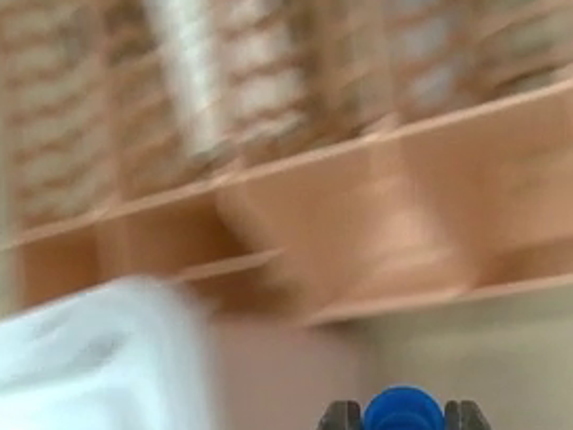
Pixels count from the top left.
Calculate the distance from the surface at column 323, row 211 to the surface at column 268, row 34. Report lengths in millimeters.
88 mm
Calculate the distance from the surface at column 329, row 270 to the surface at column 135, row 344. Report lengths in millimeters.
117 mm
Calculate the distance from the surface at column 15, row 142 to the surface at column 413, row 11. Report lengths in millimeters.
238 mm
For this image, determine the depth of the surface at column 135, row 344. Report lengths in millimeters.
338 mm
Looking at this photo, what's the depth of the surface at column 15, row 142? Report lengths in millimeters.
512 mm
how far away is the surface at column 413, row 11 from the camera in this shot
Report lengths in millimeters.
378 mm
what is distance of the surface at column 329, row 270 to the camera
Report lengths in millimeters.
426 mm
